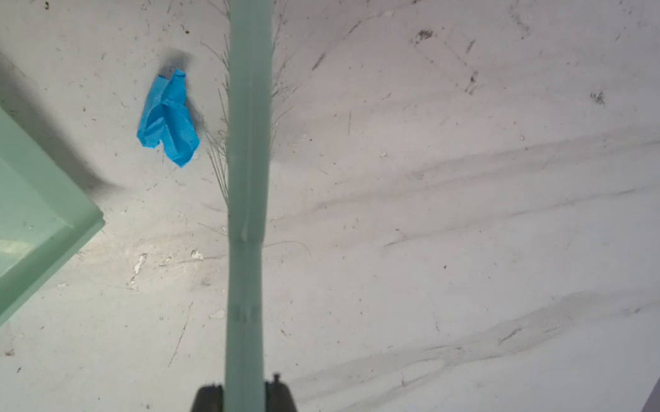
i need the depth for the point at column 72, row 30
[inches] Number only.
7.0
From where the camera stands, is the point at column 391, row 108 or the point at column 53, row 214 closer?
point at column 53, row 214
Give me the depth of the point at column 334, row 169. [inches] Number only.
10.2
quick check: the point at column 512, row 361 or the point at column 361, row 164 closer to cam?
point at column 361, row 164
